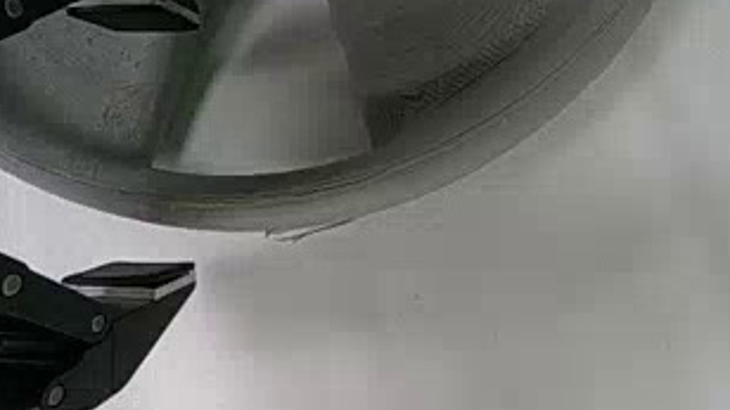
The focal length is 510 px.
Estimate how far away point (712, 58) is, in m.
0.183
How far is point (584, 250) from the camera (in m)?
0.176
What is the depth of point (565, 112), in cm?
18.4
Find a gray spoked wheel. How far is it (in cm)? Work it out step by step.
Position in the image: (479, 29)
Opposite edges: (8, 43), (622, 43)
Size in pixels = 622 − 8 = 614 px
True size ≈ 18.8 cm
Depth = focal length × true size ÷ size in pixels = 510 × 18.8 ÷ 614 = 15.6 cm
